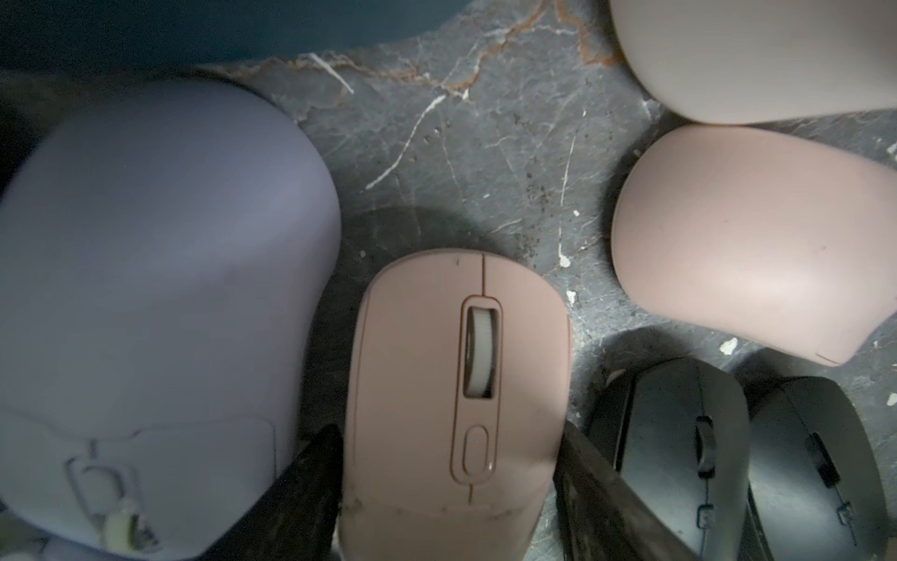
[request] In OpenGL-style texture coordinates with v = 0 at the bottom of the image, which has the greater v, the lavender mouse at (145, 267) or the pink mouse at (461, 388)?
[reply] the lavender mouse
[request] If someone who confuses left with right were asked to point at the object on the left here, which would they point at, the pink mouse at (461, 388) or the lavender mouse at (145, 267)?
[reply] the pink mouse
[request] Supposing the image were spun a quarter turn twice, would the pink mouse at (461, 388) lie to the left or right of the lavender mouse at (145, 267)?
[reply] left
